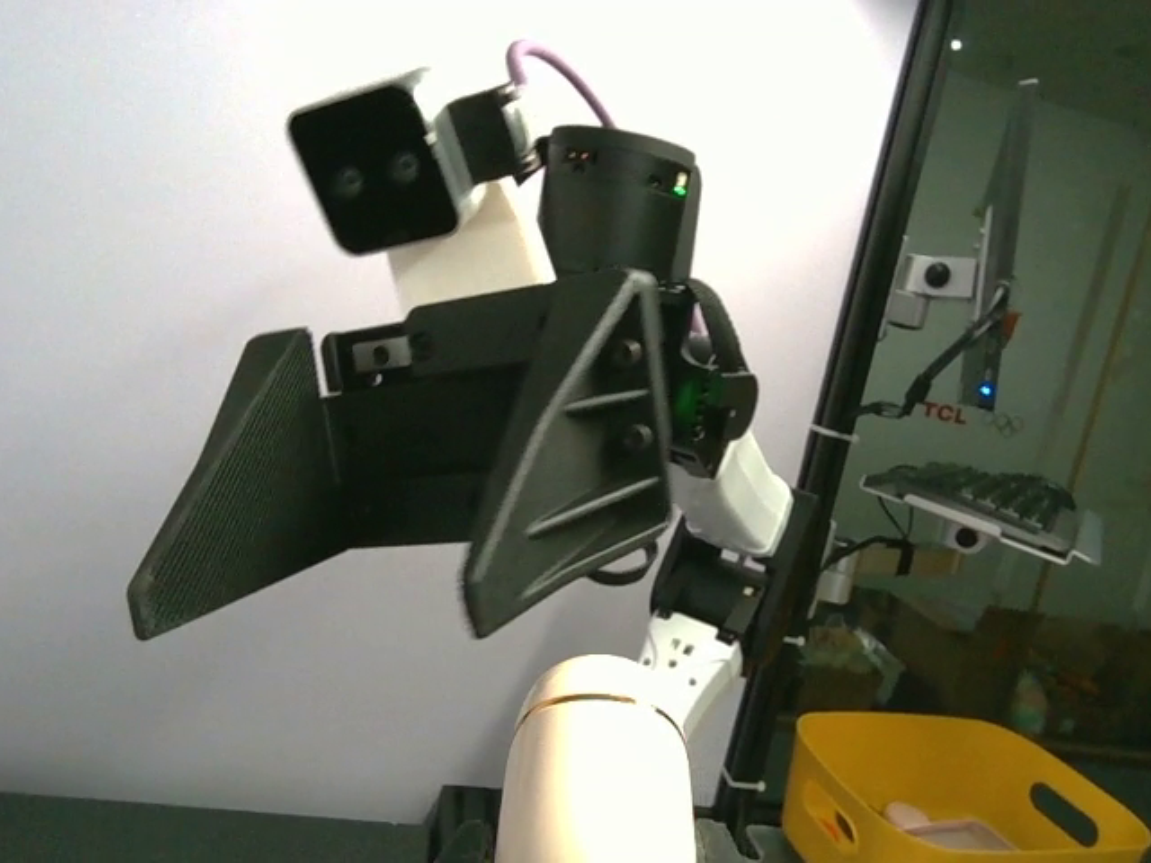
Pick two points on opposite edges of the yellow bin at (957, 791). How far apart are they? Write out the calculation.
Physical size ~ 32.0 cm
Edge pixels: (786, 788), (1099, 788)
Size in the image = 1099 - 786 = 313 px
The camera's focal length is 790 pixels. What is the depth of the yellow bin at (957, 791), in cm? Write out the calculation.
Depth = focal length * physical size / size in the image = 790 * 32.0 / 313 = 80.8 cm
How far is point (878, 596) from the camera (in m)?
2.832
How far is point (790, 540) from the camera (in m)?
0.541
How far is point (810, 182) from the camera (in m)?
0.711
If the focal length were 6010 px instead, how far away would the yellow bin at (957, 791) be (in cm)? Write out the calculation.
Depth = focal length * physical size / size in the image = 6010 * 32.0 / 313 = 614.4 cm
